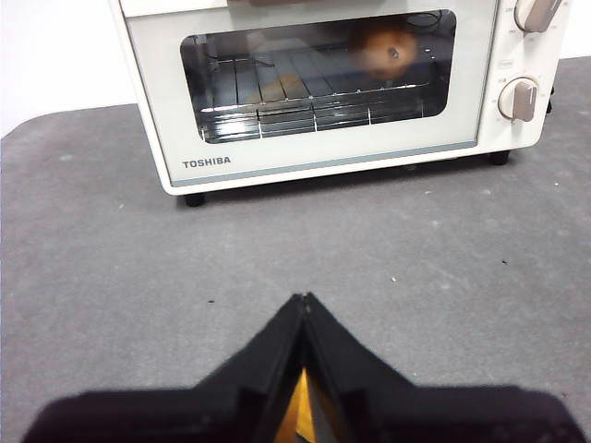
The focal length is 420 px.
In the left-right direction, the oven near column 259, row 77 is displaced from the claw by 0.036m left.
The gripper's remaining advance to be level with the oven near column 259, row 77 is 0.260m.
